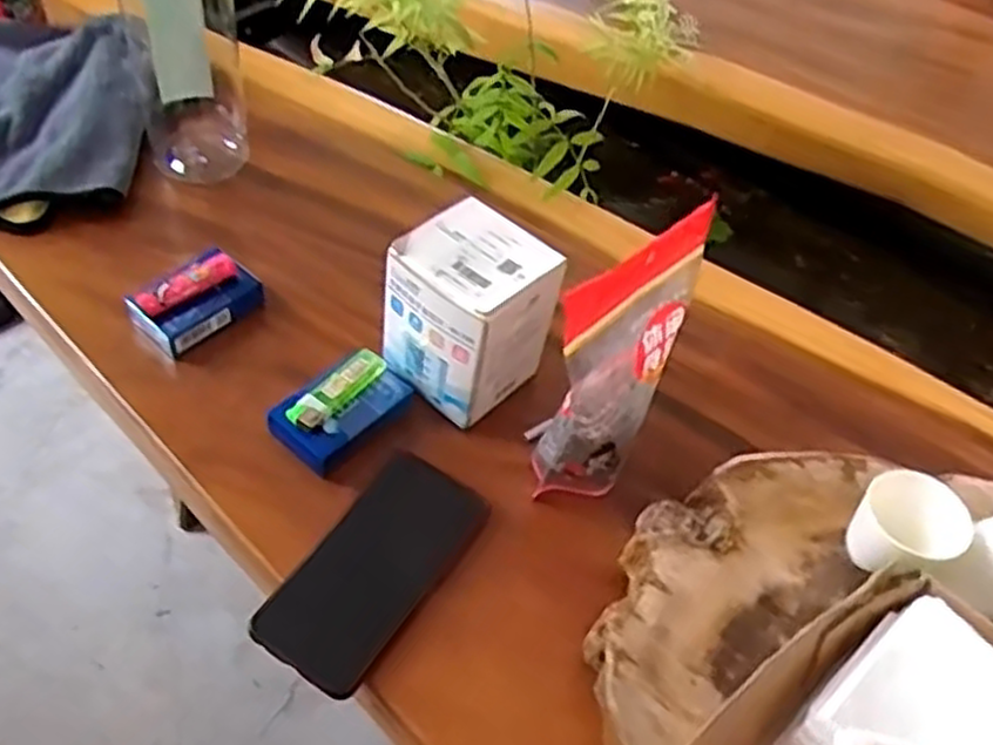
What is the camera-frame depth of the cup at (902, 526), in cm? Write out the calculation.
Opposite edges: (846, 529), (975, 528)
Physical size across the line of sight: about 7.2 cm
Apparent size = sqrt((975 - 846)^2 + (529 - 528)^2) = 129 px
Focal length: about 850 px
Distance from the camera = focal length * physical size / apparent size = 850 * 7.2 / 129 = 47.4 cm
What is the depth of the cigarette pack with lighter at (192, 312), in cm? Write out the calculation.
Opposite edges: (143, 333), (245, 269)
Physical size across the line of sight: about 9.2 cm
Apparent size = sqrt((245 - 143)^2 + (333 - 269)^2) = 120 px
Distance from the camera = focal length * physical size / apparent size = 850 * 9.2 / 120 = 65.2 cm
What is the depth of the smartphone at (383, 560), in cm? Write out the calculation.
Opposite edges: (444, 473), (290, 667)
Physical size across the line of sight: about 15.3 cm
Apparent size = sqrt((444 - 290)^2 + (667 - 473)^2) = 248 px
Distance from the camera = focal length * physical size / apparent size = 850 * 15.3 / 248 = 52.4 cm
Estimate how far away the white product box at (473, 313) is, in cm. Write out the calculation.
Opposite edges: (519, 225), (413, 386)
Physical size across the line of sight: about 13.3 cm
Apparent size = sqrt((519 - 413)^2 + (386 - 225)^2) = 193 px
Distance from the camera = focal length * physical size / apparent size = 850 * 13.3 / 193 = 58.6 cm
